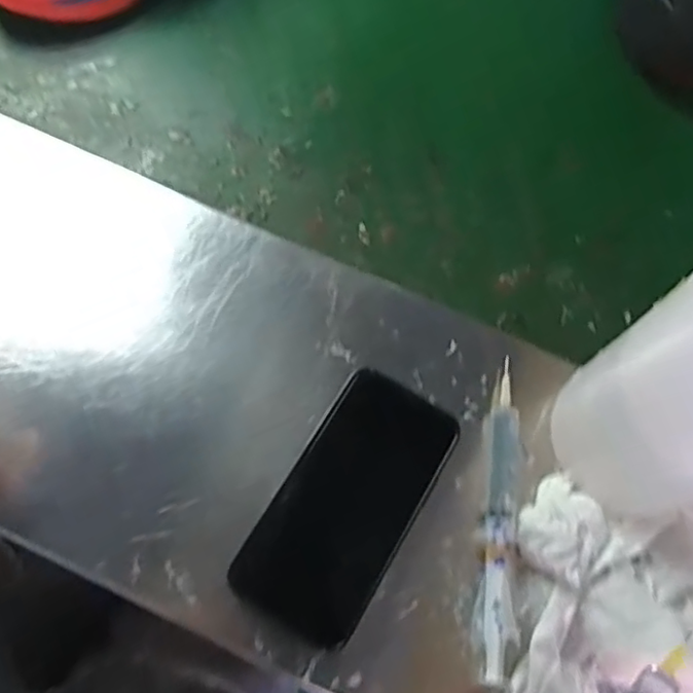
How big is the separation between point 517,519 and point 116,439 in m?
0.236

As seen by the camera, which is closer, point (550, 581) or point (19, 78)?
point (550, 581)

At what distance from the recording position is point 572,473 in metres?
0.377

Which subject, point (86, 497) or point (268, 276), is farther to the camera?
point (268, 276)

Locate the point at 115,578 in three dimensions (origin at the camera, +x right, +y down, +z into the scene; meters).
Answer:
(-0.126, 0.127, 0.356)

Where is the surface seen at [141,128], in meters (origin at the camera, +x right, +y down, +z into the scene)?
(-0.158, -0.168, 0.502)

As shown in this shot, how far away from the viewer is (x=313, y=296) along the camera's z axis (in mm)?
423

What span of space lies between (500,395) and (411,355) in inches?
2.35

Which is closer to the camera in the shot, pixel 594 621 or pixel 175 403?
pixel 594 621

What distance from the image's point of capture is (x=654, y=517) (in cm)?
35.8

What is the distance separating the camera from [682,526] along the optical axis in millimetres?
354

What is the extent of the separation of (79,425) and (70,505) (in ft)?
0.150

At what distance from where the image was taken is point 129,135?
1.634 feet

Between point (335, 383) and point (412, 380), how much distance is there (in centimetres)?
4.8

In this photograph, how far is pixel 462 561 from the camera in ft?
1.209

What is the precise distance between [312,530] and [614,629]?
0.535 ft

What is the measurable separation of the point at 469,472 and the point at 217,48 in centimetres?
38.9

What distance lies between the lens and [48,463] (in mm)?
375

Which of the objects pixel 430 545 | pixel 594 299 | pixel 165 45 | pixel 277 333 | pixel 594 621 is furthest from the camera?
pixel 165 45

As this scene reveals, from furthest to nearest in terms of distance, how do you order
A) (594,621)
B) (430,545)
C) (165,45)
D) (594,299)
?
(165,45), (594,299), (430,545), (594,621)

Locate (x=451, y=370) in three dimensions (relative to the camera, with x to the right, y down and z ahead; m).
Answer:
(0.066, 0.015, 0.412)

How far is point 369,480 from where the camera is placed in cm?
37.4

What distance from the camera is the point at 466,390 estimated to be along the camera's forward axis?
40.7 centimetres
